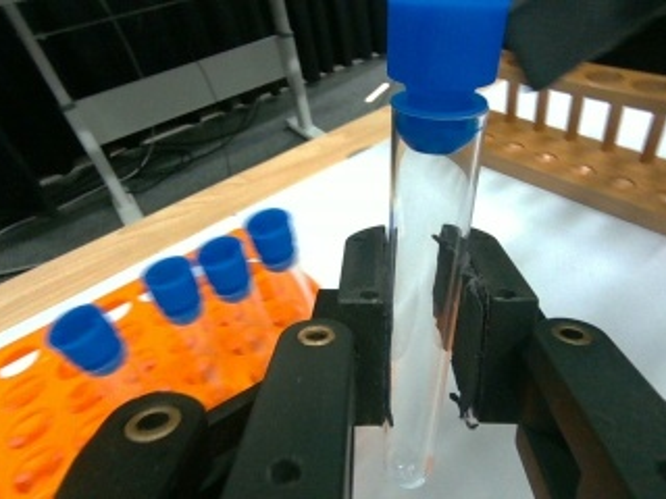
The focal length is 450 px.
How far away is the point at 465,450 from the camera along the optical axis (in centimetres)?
20.0

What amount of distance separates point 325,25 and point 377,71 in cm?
34.0

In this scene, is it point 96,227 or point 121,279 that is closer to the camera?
point 121,279

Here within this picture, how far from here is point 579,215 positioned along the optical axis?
305mm

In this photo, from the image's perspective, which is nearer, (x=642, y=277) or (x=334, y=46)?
(x=642, y=277)

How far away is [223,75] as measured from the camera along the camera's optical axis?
5.443 ft

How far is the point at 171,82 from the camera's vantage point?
5.135 feet

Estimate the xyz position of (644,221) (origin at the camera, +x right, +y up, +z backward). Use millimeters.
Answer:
(208, 19, -282)

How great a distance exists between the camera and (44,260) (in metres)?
1.540

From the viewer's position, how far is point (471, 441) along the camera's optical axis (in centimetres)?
20.2

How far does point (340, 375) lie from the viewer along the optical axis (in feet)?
0.201

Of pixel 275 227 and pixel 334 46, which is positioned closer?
pixel 275 227

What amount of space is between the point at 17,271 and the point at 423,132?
177.4 centimetres

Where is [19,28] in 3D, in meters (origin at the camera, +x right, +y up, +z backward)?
(-0.821, 0.585, -1.269)

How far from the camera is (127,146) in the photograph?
79.14 inches

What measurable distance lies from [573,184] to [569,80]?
2.89 inches

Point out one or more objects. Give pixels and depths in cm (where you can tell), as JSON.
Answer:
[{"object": "blue cap", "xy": [444, 73], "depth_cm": 5.7}, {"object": "clear test tube", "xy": [423, 271]}]

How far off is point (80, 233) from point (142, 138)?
1.907ft
